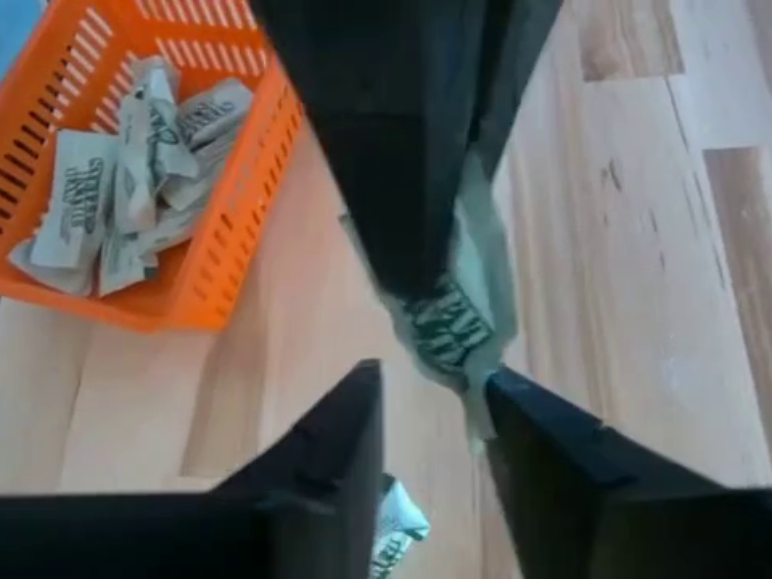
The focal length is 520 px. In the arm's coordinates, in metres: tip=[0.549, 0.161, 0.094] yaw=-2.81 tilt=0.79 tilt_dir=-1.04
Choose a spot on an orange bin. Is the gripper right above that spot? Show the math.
Orange bin: pixel (66, 82)
Going straight down, the gripper lands at: (437, 379)
Gap right in the picture ≈ -0.160 m
Gap up in the picture ≈ 0.147 m
Picture right, in the arm's axes = (cos(yaw), sin(yaw)) = (cos(-2.81), sin(-2.81)) = (-0.946, -0.326)
Picture up, in the arm's axes = (-sin(yaw), cos(yaw)) = (0.326, -0.946)
Move = gap right · picture right + gap up · picture up = -0.160 · (-0.946, -0.326) + 0.147 · (0.326, -0.946) = (0.199, -0.087) m
New position = tip + move = (0.549, 0.161) + (0.199, -0.087) = (0.748, 0.074) m
Distance to move = √(0.199² + (-0.087)²) = 0.217 m
Lined up (within 0.02 m)? 0.217 ≥ 0.02, so no
